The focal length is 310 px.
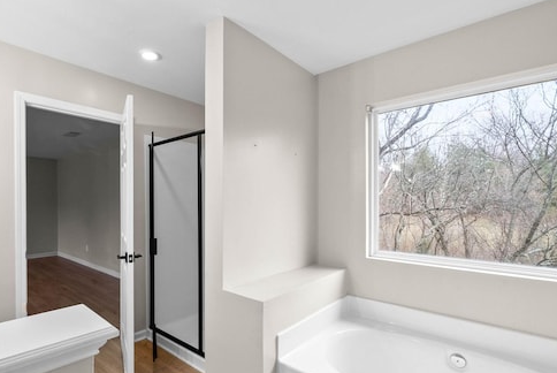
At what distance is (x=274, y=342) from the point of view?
1.72 meters

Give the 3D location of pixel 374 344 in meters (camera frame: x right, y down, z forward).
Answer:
(0.63, 1.07, 2.14)

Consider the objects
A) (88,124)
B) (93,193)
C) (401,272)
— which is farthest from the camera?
(93,193)

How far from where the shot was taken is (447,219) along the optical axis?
89.1 inches

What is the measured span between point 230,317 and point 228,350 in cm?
21

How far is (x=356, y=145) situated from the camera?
251cm

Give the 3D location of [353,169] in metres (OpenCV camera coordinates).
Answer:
(0.57, -0.13, 2.52)

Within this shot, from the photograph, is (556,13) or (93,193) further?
(93,193)

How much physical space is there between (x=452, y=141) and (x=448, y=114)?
19cm

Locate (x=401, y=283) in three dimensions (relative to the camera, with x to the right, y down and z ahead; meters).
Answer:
(0.85, 0.69, 2.29)

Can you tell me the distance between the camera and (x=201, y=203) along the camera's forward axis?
2429 mm

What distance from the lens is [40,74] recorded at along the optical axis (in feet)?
6.98

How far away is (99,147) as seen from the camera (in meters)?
5.35

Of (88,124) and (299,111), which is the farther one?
(88,124)

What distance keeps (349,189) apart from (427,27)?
117 centimetres

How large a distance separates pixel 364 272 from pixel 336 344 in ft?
2.00

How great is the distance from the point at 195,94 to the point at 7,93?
152 cm

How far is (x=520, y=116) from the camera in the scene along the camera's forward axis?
6.77 ft

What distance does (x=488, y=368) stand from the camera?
184cm

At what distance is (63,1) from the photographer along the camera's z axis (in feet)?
5.33

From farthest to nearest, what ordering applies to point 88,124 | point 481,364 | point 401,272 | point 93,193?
1. point 93,193
2. point 88,124
3. point 401,272
4. point 481,364

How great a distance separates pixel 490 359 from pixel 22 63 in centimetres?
349

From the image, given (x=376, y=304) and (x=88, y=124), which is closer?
(x=376, y=304)
